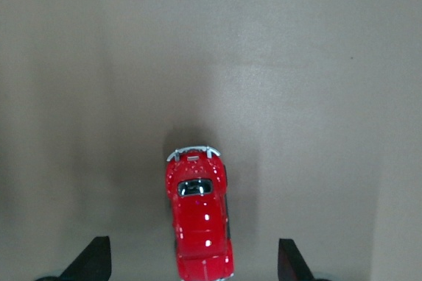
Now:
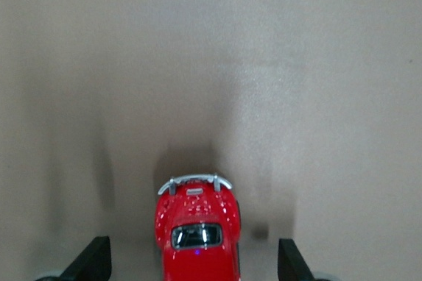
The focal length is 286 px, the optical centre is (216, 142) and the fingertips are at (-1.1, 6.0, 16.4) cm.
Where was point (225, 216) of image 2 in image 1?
[215, 175]
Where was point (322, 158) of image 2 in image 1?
[287, 132]
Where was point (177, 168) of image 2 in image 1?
[179, 141]
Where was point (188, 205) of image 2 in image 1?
[189, 168]
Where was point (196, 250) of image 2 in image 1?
[195, 199]
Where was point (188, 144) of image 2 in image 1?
[187, 124]
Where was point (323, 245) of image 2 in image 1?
[290, 197]
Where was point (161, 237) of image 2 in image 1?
[170, 190]
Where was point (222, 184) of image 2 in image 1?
[213, 152]
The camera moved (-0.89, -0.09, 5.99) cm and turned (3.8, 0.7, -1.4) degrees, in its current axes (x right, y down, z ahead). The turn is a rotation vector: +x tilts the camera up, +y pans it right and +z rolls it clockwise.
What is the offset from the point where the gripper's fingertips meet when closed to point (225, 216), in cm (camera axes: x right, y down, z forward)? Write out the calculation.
Same point in image 1: (215, 175)
Lens distortion: small
Corrected for the turn = (215, 175) rotated by (-3.8, -0.7, 1.4) degrees = (210, 194)
Shift in y = 194 - 216 = -22 px
Pixels from centre = 194 - 142 = 52 px
Depth = (focal length * move down - pixels from centre * move ahead) / shift = (286 * (-0.09) - 52 * 5.99) / (-22) = (-25.74 - 311.48) / (-22) = -337.22 / (-22) = 15.3 cm
Right of the camera = (x - centre x) * depth / focal length = (225 - 216) * 15.3 / 286 = 0.5 cm
Down from the camera = (y - centre y) * depth / focal length = (216 - 142) * 15.3 / 286 = 4.0 cm
From the fingertips = (right, down, depth) - fingertips = (0.5, 4.0, 15.3) - (-1.1, 6.0, 16.4) = (1.6, -2.0, -1.1) cm
Between the fingers? no
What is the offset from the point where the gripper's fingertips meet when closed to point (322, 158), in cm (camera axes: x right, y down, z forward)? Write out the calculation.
Same point in image 1: (287, 132)
Lens distortion: small
Corrected for the turn = (287, 132) rotated by (-3.8, -0.7, 1.4) degrees = (283, 153)
Shift in x = 283 - 322 = -39 px
Pixels from centre = 283 - 216 = 67 px
Depth = (focal length * move right - pixels from centre * move ahead) / shift = (286 * (-0.89) - 67 * 5.99) / (-39) = (-254.54 - 401.33) / (-39) = -655.87 / (-39) = 16.8 cm
Right of the camera = (x - centre x) * depth / focal length = (322 - 216) * 16.8 / 286 = 6.2 cm
Down from the camera = (y - centre y) * depth / focal length = (158 - 142) * 16.8 / 286 = 0.9 cm
From the fingertips = (right, down, depth) - fingertips = (6.2, 0.9, 16.8) - (-1.1, 6.0, 16.4) = (7.3, -5.1, 0.4) cm
Between the fingers? no
